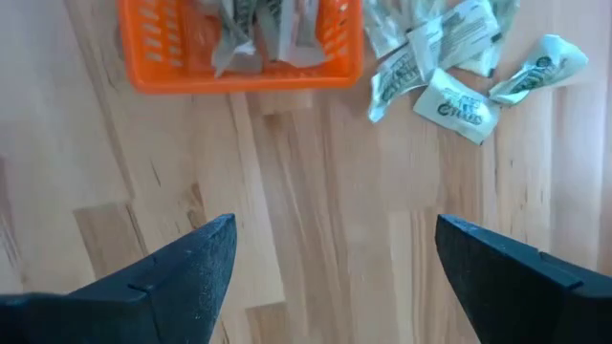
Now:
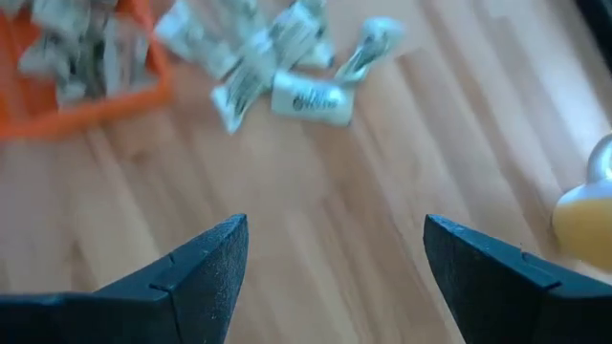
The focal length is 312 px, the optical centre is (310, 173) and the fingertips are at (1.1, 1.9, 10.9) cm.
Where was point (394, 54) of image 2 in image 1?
[559, 84]
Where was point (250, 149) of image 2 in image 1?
[381, 141]
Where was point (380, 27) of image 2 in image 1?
[561, 53]
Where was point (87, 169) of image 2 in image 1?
[221, 121]
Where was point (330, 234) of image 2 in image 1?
[421, 240]
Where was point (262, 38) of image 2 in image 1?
[435, 26]
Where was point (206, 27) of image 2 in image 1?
out of view
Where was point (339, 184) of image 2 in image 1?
[447, 198]
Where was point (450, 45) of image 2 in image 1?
out of view
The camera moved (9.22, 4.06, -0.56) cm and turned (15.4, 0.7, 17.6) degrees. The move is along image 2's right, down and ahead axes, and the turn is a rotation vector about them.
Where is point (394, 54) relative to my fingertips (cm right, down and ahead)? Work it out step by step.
Same point in image 1: (559, 84)
Lens distortion: small
With the camera's turn undone = (559, 84) rotated by (-15.4, -0.7, -17.6) degrees = (513, 105)
Disparity in x = 513 − 394 = 119 px
Pixels from centre = 513 − 310 = 203 px
Depth = (focal length × move right − pixels from centre × move ahead) / disparity = (312 × 9.22 − 203 × (-0.56)) / 119 = (2876.64 − (-113.68)) / 119 = 2990.32 / 119 = 25.1 cm
Right of the camera = (x − centre x) × depth / focal length = (394 − 310) × 25.1 / 312 = 6.8 cm
Down from the camera = (y − centre y) × depth / focal length = (54 − 173) × 25.1 / 312 = -9.6 cm
From the fingertips = (right, down, depth) − fingertips = (6.8, -9.6, 25.1) − (1.1, 1.9, 10.9) = (5.7, -11.5, 14.2) cm
Would the fingertips close on that exact spot? no
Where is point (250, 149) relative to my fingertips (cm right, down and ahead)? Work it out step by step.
Same point in image 1: (381, 141)
Lens distortion: small
With the camera's turn undone = (381, 141) rotated by (-15.4, -0.7, -17.6) degrees = (377, 205)
Disparity in x = 377 − 250 = 127 px
Pixels from centre = 377 − 310 = 67 px
Depth = (focal length × move right − pixels from centre × move ahead) / disparity = (312 × 9.22 − 67 × (-0.56)) / 127 = (2876.64 − (-37.52)) / 127 = 2914.16 / 127 = 22.9 cm
Right of the camera = (x − centre x) × depth / focal length = (250 − 310) × 22.9 / 312 = -4.4 cm
Down from the camera = (y − centre y) × depth / focal length = (149 − 173) × 22.9 / 312 = -1.8 cm
From the fingertips = (right, down, depth) − fingertips = (-4.4, -1.8, 22.9) − (1.1, 1.9, 10.9) = (-5.5, -3.7, 12.0) cm
Would the fingertips close on that exact spot? no
